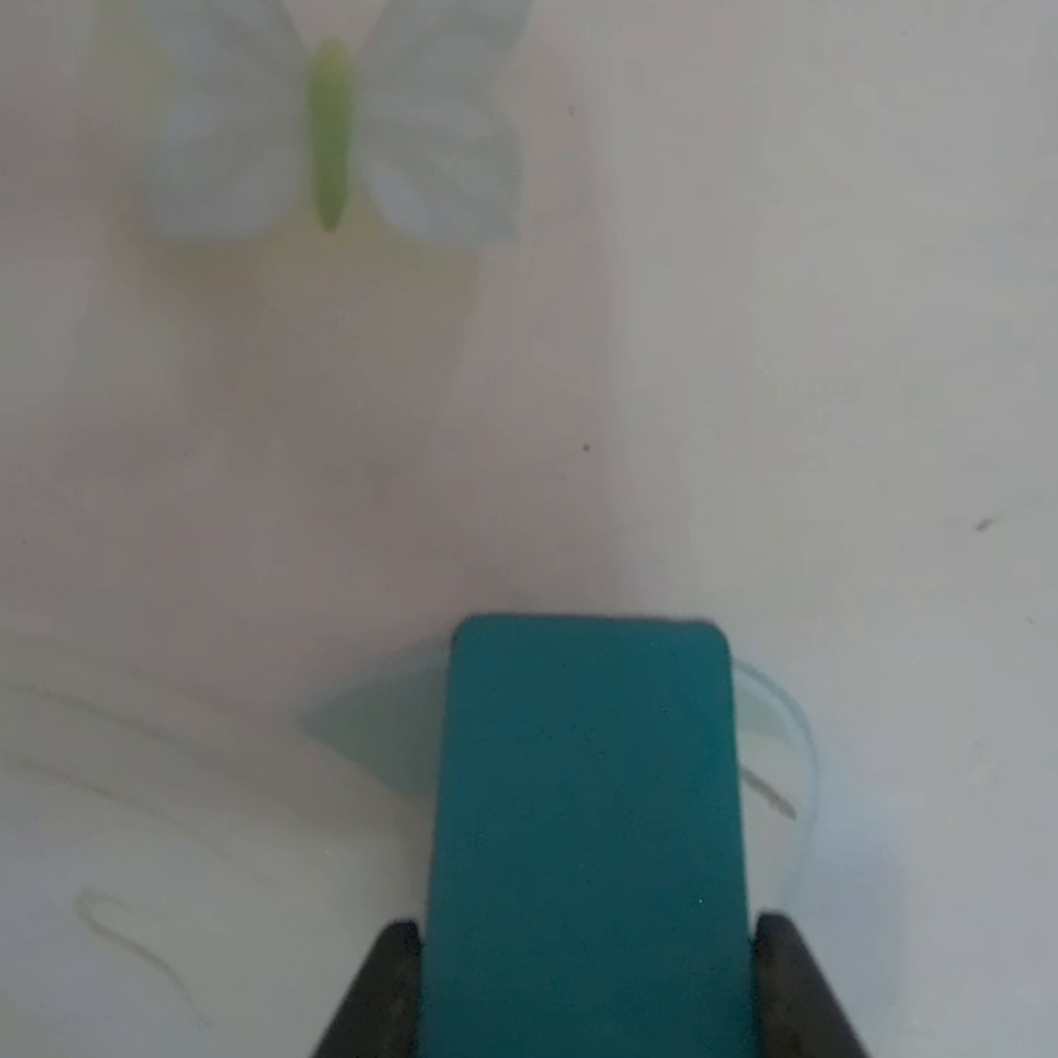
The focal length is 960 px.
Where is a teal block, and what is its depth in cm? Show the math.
Location: (590, 1002)
Endpoints: (433, 861), (742, 861)
Size in pixels = 742 - 433 = 309 px
True size ≈ 2.9 cm
Distance = focal length * true size / size in pixels = 960 * 2.9 / 309 = 9.0 cm
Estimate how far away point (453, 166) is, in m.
0.10
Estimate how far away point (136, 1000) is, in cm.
11.6
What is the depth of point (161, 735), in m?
0.11
